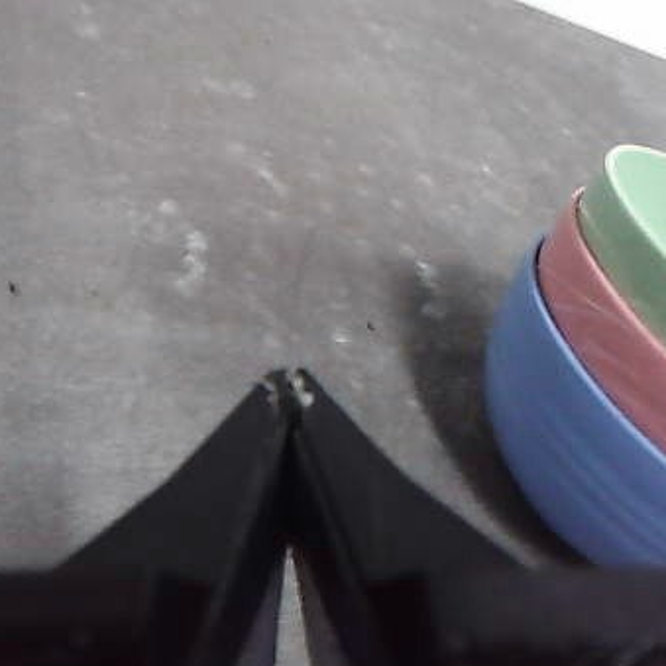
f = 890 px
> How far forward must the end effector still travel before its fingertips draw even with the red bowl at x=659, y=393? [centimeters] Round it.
About 10 cm.
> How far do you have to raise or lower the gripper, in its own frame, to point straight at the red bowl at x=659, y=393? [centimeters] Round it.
The up/down move of the end effector in its own frame that lines it up with the red bowl at x=659, y=393 is 6 cm down.
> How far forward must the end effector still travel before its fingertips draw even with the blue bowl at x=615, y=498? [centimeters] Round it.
About 10 cm.
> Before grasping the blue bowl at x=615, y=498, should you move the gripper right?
Yep.
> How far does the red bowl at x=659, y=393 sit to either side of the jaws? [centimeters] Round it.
Just about 10 cm right.
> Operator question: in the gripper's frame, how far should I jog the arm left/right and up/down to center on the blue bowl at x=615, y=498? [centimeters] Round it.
Move the gripper 10 cm right and 10 cm down.
